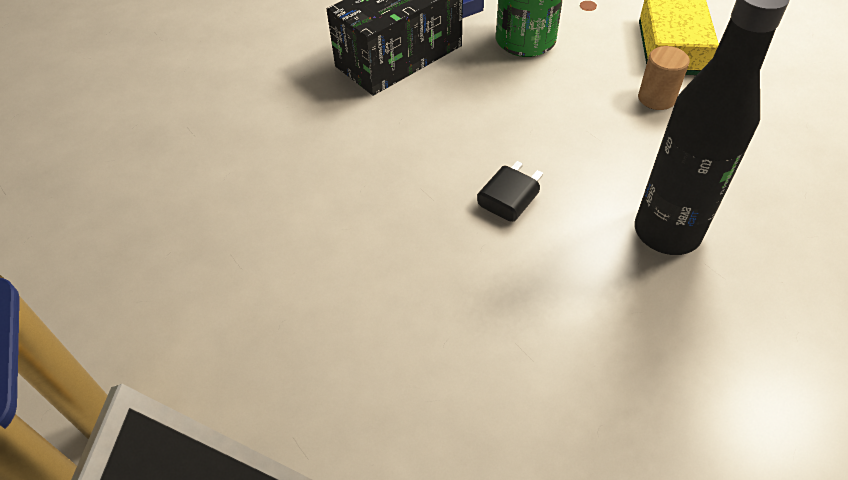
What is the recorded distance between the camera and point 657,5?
0.752m

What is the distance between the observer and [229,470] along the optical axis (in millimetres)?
357

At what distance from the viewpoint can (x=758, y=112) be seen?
48.0cm

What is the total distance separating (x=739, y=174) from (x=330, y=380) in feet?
1.403

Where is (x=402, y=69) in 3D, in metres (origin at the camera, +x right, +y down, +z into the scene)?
(-0.023, -0.185, 0.733)

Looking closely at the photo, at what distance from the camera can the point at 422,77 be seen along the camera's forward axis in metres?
0.745

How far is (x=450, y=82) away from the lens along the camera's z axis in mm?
739

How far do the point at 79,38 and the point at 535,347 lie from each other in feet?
2.145

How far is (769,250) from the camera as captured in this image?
0.587 meters

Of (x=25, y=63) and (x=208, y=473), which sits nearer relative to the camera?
(x=208, y=473)

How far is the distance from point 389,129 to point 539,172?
163 mm

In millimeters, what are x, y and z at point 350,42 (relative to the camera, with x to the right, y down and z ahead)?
(-76, -205, 701)

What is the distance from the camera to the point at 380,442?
0.489 metres

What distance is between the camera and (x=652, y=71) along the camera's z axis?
2.213 feet

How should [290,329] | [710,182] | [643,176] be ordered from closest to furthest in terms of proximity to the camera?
1. [710,182]
2. [290,329]
3. [643,176]

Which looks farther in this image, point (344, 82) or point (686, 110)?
point (344, 82)

